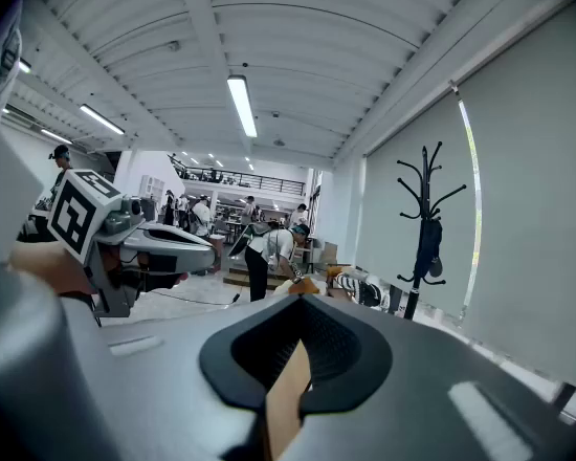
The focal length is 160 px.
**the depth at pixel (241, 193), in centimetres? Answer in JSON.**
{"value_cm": 434.9}

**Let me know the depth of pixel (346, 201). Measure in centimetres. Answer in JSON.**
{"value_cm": 253.8}

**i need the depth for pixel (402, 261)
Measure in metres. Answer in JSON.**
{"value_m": 1.324}

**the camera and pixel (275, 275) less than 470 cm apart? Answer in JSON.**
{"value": true}

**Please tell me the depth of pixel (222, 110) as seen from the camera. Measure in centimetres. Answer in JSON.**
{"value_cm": 214.8}

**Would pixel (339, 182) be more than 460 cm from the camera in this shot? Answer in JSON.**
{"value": false}

